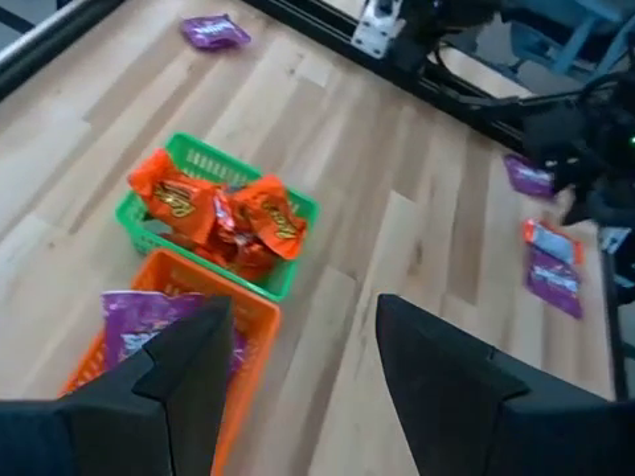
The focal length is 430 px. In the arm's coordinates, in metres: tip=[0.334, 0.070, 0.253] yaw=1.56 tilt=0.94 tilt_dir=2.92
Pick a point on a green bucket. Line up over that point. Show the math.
Green bucket: at (286, 275)
Going straight down, the gripper lands at: (191, 444)
Error right in the image: about 0.061 m
Error up in the image: about 0.128 m
Image right, in the arm's axes = (cos(yaw), sin(yaw)) = (cos(1.56), sin(1.56)) = (0.011, 1.000)
Image up, in the arm's axes = (-sin(yaw), cos(yaw)) = (-1.000, 0.011)
Move = error right * image right + error up * image up = 0.061 * (0.011, 1.000) + 0.128 * (-1.000, 0.011) = (-0.127, 0.062) m
Goal = tip + move = (0.334, 0.070) + (-0.127, 0.062) = (0.207, 0.132) m
Distance to move = sqrt((-0.127)^2 + 0.062^2) = 0.141 m
Lined up before the move (within 0.02 m)? 0.141 >= 0.02, so no
